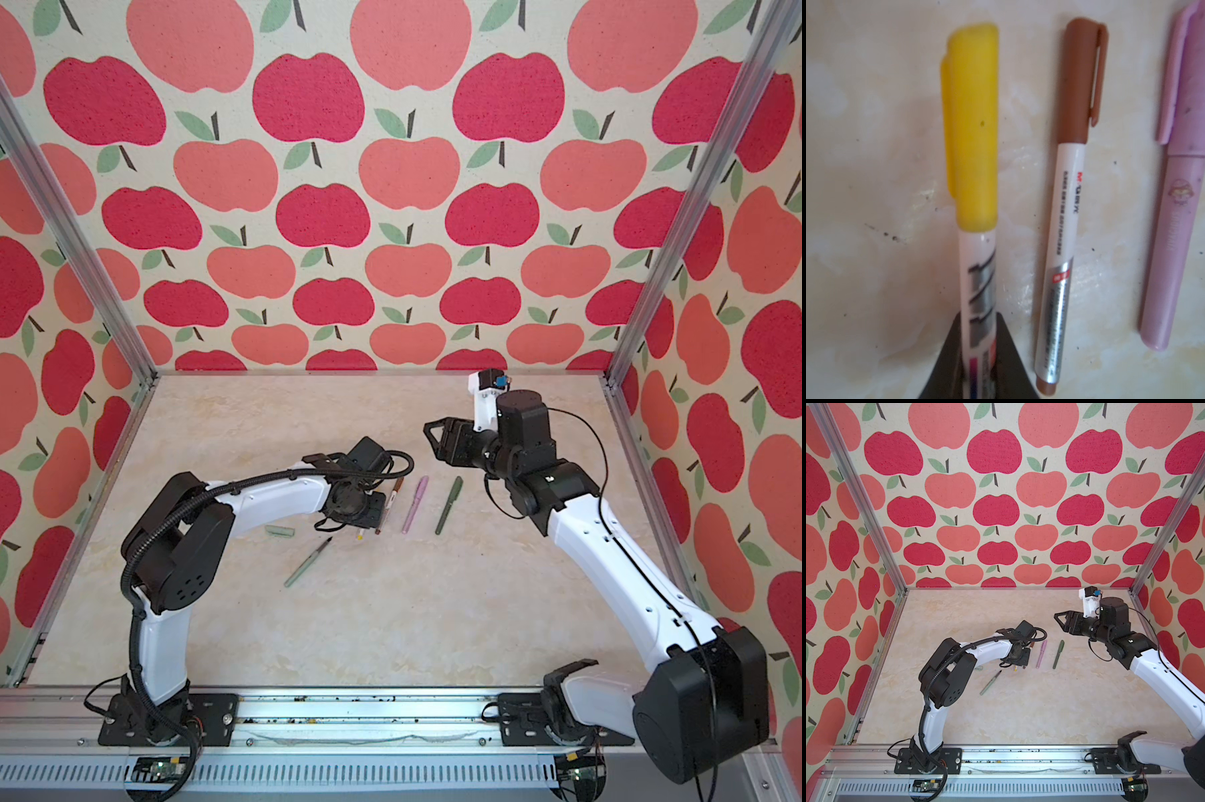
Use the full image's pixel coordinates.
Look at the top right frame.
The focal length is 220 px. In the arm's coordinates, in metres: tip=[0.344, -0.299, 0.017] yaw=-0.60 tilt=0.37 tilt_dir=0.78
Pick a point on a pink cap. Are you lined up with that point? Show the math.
Pink cap: at (1196, 75)
Going straight down, the gripper lands at: (977, 323)
Gap right in the image ≈ 0.085 m
Gap up in the image ≈ 0.093 m
Image right, in the arm's axes = (cos(yaw), sin(yaw)) = (cos(-0.60), sin(-0.60)) = (0.825, -0.565)
Image up, in the arm's axes = (-sin(yaw), cos(yaw)) = (0.565, 0.825)
Move = gap right * image right + gap up * image up = 0.085 * (0.825, -0.565) + 0.093 * (0.565, 0.825) = (0.123, 0.029) m
New position = tip + move = (0.344, -0.299) + (0.123, 0.029) = (0.467, -0.270) m
Distance to move = sqrt(0.123^2 + 0.029^2) = 0.126 m
Lined up (within 0.02 m)? 0.126 >= 0.02, so no
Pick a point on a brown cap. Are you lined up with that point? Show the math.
Brown cap: at (1079, 82)
Going straight down, the gripper lands at: (977, 323)
Gap right in the image ≈ 0.038 m
Gap up in the image ≈ 0.090 m
Image right, in the arm's axes = (cos(yaw), sin(yaw)) = (cos(-0.60), sin(-0.60)) = (0.825, -0.565)
Image up, in the arm's axes = (-sin(yaw), cos(yaw)) = (0.565, 0.825)
Move = gap right * image right + gap up * image up = 0.038 * (0.825, -0.565) + 0.090 * (0.565, 0.825) = (0.082, 0.053) m
New position = tip + move = (0.344, -0.299) + (0.082, 0.053) = (0.426, -0.246) m
Distance to move = sqrt(0.082^2 + 0.053^2) = 0.098 m
Lined up (within 0.02 m)? 0.098 >= 0.02, so no
